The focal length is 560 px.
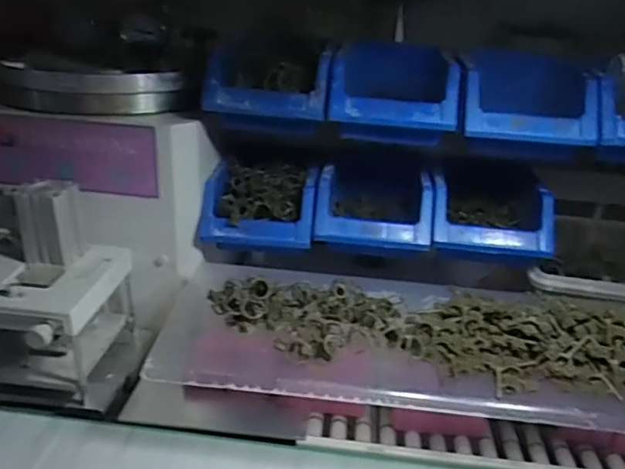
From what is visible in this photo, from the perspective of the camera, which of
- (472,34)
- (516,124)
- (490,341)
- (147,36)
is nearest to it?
(490,341)

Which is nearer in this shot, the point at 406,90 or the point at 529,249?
the point at 529,249

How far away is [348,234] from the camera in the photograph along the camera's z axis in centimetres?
59.2

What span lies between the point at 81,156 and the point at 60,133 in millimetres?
33

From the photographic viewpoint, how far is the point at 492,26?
790 mm

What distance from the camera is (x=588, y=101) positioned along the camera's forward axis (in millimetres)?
531

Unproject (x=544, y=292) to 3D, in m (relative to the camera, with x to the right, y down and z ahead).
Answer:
(0.240, 0.059, 0.573)

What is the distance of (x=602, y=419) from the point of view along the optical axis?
1.396 ft

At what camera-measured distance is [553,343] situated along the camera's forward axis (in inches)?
18.46

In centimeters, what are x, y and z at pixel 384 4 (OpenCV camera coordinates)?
(10.3, -32.8, 79.2)

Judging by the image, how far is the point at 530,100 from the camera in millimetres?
557

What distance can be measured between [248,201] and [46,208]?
0.680 feet

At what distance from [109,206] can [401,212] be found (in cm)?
33.5

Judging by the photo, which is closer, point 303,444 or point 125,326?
point 303,444

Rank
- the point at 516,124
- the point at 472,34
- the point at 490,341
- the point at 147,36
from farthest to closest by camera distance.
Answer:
the point at 472,34 > the point at 147,36 > the point at 516,124 > the point at 490,341

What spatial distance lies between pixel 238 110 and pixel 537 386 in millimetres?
365

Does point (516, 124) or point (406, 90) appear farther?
point (406, 90)

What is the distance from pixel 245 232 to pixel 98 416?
0.761ft

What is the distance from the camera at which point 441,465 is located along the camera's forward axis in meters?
0.487

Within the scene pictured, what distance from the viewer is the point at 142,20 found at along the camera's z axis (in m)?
0.604

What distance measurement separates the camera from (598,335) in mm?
468

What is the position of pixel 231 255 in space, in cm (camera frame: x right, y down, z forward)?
(-11.7, 3.0, 80.8)

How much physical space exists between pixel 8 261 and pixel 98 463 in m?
0.229
